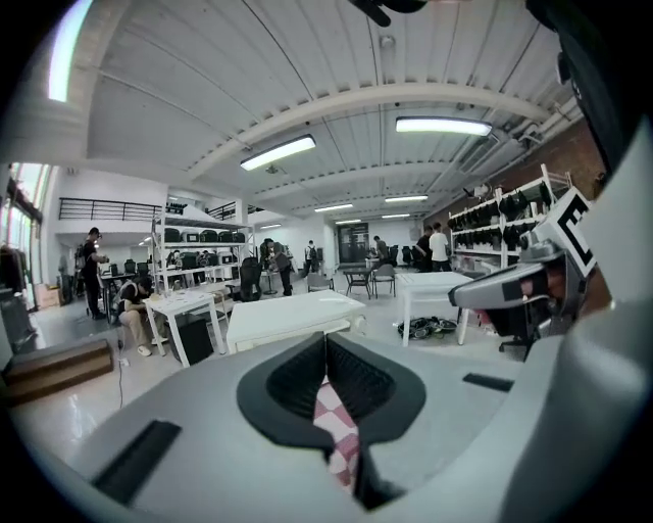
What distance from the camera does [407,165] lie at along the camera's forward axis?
108.78 inches

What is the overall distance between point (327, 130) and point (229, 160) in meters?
1.796

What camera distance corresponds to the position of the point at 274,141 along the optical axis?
1.974 metres

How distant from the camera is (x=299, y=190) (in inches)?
148.04

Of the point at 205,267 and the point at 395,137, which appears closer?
the point at 395,137

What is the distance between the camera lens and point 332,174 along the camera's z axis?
327.2cm

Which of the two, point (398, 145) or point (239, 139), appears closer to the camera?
point (239, 139)

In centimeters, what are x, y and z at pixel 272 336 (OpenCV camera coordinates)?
(-13.0, 19.5, 35.3)

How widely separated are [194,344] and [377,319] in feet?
8.540

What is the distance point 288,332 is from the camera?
373 mm

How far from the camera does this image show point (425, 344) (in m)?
1.495

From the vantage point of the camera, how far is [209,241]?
2.343m

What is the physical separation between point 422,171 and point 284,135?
9.387 ft

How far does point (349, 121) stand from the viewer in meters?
1.656

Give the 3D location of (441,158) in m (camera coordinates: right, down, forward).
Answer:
(2.423, -2.088, 2.370)

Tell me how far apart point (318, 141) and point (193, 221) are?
243.6 centimetres

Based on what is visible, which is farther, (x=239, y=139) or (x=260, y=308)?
(x=239, y=139)
